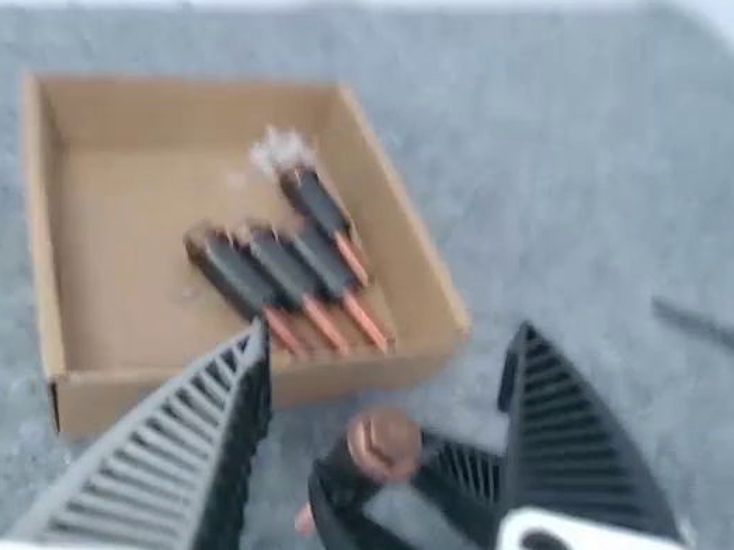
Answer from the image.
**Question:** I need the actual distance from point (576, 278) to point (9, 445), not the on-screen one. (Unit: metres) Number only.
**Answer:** 0.265

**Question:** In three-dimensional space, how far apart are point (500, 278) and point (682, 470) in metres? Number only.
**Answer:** 0.114

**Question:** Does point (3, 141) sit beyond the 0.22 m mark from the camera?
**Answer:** Yes.

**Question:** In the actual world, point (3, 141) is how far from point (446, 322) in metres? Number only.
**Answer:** 0.223

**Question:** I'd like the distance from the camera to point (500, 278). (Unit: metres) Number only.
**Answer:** 0.321

